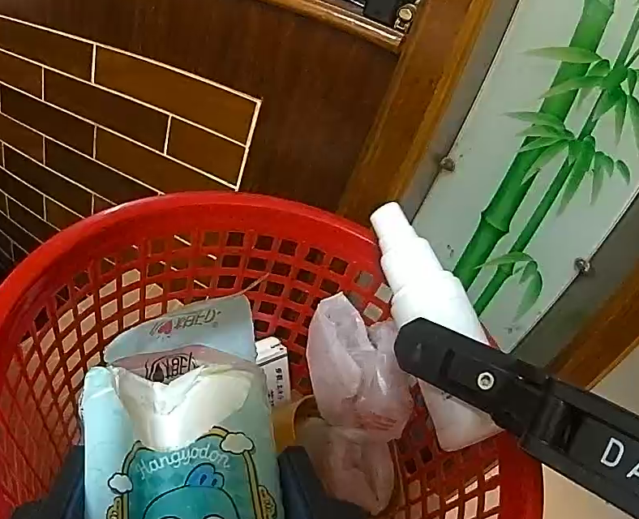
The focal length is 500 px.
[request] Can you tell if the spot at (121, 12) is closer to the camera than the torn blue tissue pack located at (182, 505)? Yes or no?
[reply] no
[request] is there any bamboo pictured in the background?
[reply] yes, on the pale panel
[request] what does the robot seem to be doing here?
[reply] moving items into or out of a basket
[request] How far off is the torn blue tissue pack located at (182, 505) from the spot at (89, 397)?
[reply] Around 34 mm, point to point.
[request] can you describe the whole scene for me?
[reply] a red plastic basket with a lattice of holes holds a light blue pack with a cartoon on it, some crumpled clear plastic, a small white box and a white bottle. black gripper parts reach in from the bottom and the right. behind it there's a brown brick-pattern wall, wooden trim and a pale panel decorated with green bamboo.
